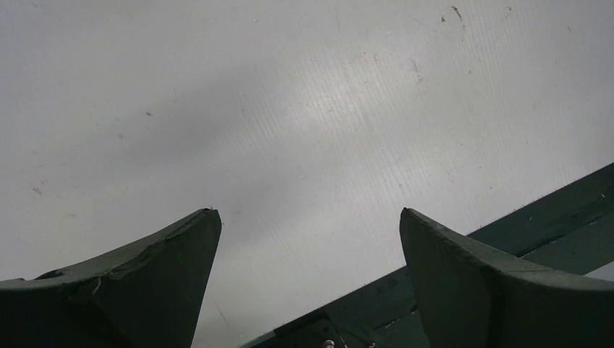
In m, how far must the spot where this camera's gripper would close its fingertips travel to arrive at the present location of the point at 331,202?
0.194

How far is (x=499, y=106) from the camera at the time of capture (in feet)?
1.116

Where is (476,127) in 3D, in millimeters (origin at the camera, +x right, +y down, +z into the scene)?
(176, -48, 342)

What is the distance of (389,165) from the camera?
341 millimetres

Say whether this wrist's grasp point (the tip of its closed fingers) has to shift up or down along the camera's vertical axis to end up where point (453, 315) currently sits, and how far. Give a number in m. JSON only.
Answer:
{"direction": "down", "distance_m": 0.025}

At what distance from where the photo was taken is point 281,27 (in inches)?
11.75

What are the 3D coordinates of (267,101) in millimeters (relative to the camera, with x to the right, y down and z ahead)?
(-50, -70, 311)

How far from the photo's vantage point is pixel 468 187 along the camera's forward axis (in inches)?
14.03

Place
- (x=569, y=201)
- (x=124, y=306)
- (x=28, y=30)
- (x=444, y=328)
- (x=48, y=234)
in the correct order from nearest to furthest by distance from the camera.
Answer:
(x=124, y=306)
(x=444, y=328)
(x=28, y=30)
(x=48, y=234)
(x=569, y=201)

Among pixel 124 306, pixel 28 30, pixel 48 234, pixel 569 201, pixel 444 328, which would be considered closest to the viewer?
pixel 124 306

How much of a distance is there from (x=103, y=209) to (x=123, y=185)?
0.033 meters

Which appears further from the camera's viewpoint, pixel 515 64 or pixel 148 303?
pixel 515 64

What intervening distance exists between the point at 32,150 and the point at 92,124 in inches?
2.62

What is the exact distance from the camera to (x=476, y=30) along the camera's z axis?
0.320 meters

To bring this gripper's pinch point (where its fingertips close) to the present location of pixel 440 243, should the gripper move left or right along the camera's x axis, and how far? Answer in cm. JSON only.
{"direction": "right", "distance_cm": 4.1}

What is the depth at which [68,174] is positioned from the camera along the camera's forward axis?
30.2 cm

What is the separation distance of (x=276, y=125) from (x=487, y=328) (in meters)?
0.271

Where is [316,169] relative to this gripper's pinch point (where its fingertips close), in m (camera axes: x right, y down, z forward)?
(0.002, -0.021, 0.183)

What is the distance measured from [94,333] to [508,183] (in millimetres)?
403

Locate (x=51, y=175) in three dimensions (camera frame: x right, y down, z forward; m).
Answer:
(-0.268, 0.005, 0.301)

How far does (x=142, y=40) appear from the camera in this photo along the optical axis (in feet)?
0.947

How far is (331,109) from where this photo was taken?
12.62 inches

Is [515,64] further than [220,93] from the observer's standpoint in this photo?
Yes

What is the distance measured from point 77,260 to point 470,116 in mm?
453

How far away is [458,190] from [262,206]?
0.734 ft

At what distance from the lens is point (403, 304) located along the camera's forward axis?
0.379m
